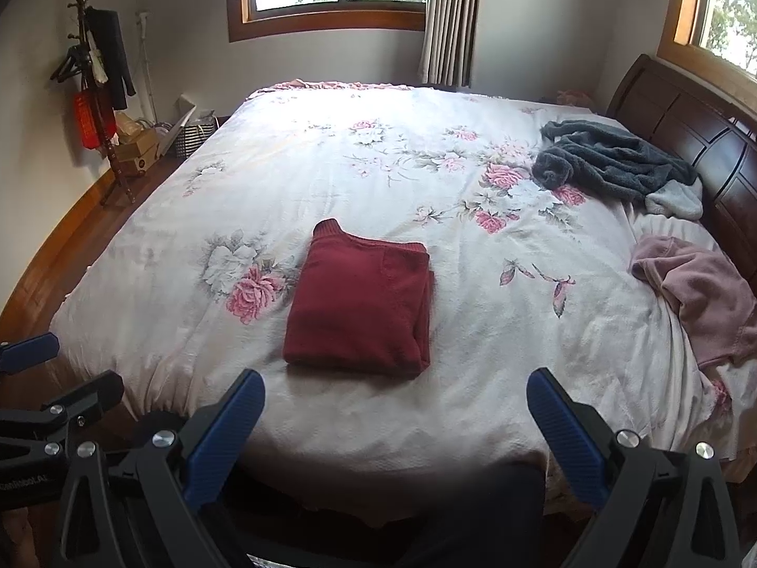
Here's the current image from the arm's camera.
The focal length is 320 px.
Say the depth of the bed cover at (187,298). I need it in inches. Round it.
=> 22 inches or so.
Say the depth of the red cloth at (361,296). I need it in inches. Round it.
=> 21 inches or so.
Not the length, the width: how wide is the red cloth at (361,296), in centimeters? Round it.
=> Around 23 centimeters across.
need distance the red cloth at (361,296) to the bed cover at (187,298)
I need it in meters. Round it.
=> It comes to 0.37 meters.
